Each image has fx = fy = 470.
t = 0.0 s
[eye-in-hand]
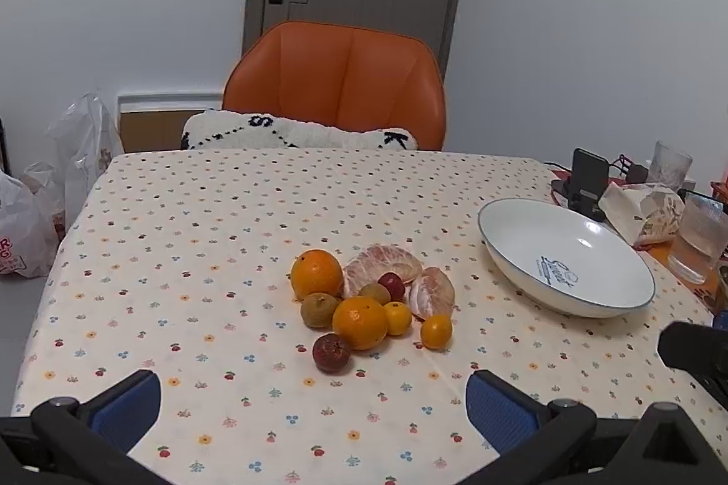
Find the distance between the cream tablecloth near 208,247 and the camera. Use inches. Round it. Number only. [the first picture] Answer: 17
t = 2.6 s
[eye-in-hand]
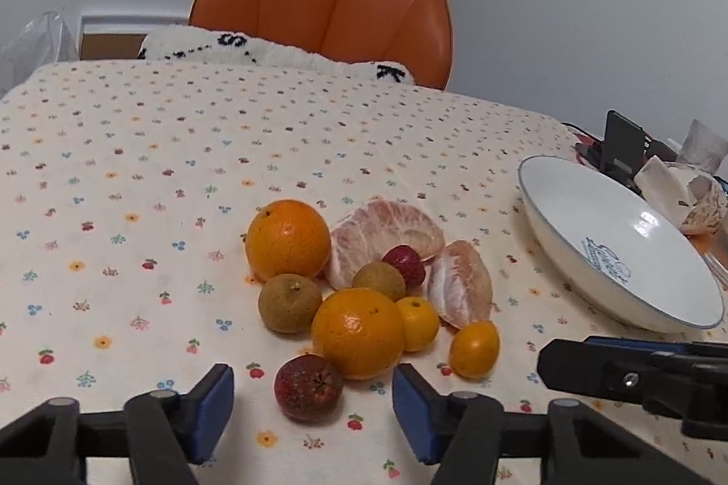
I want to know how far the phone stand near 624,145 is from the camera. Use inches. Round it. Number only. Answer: 19
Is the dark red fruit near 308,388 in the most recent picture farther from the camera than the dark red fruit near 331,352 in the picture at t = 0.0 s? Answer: No
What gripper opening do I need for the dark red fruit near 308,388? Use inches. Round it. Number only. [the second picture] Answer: 1
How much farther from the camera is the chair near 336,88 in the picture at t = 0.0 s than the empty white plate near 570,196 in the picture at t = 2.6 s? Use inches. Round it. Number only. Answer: 24
